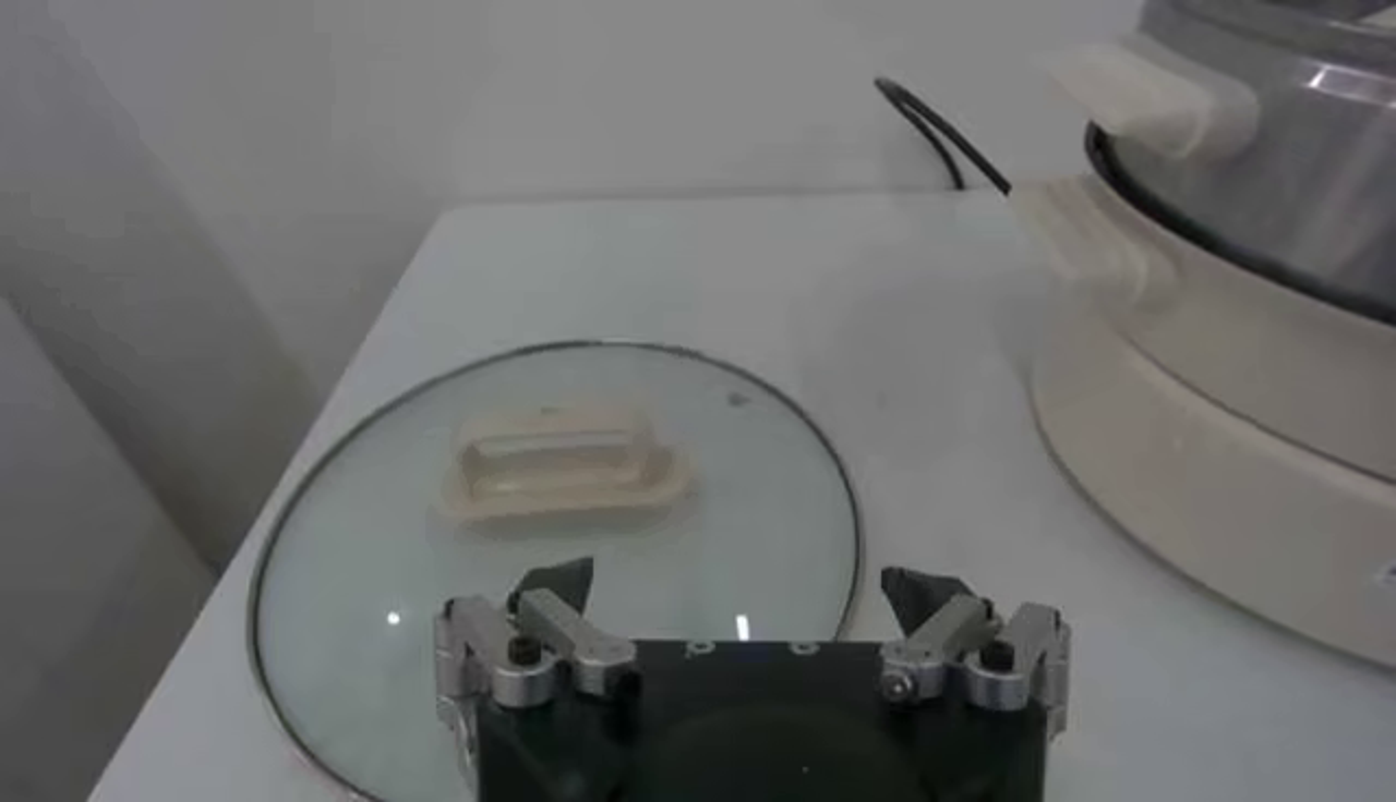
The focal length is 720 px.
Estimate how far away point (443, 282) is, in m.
0.524
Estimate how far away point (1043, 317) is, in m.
0.478
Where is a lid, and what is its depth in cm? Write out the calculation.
Position in the image: (729, 554)
Edges: (255, 673), (814, 429)
Apparent span = sqrt((814 - 255)**2 + (673 - 429)**2) = 610 px
Actual span ~ 27.7 cm
Distance = focal length * actual span / apparent span = 720 * 27.7 / 610 = 32.7 cm
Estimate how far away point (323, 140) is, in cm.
56.7
